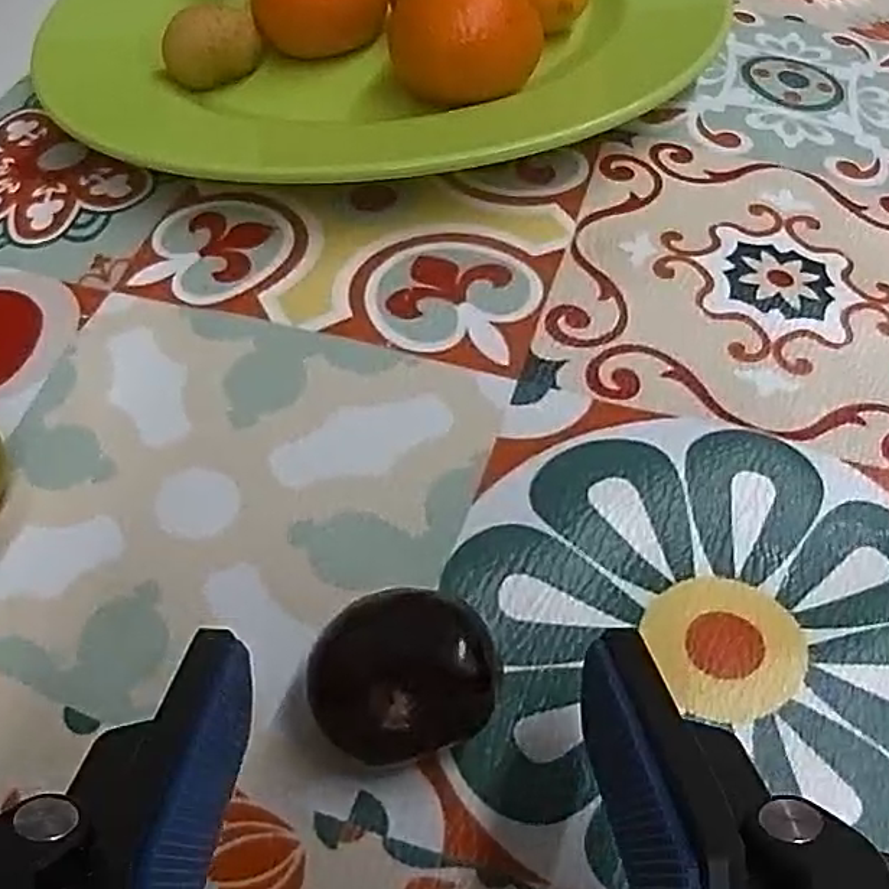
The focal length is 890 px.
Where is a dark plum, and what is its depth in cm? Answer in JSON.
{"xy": [400, 673], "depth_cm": 12.0}
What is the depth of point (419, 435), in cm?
17.1
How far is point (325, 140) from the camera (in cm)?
20.5
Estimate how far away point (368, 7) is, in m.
0.236
